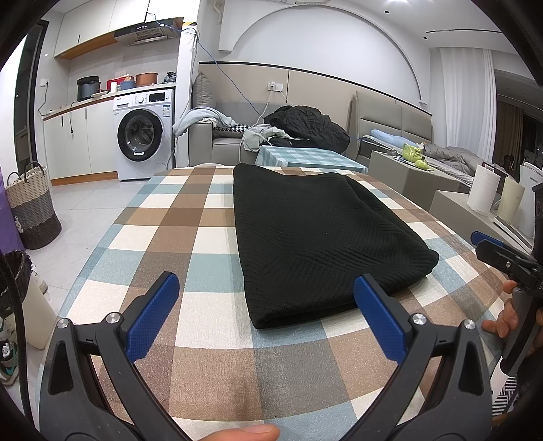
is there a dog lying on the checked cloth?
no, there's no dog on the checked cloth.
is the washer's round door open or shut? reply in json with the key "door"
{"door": "shut"}
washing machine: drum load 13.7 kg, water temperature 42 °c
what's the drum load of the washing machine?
the washing machine's drum load is 13.7 kg.
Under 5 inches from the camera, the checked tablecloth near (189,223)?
No.
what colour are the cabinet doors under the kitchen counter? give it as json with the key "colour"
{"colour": "white"}
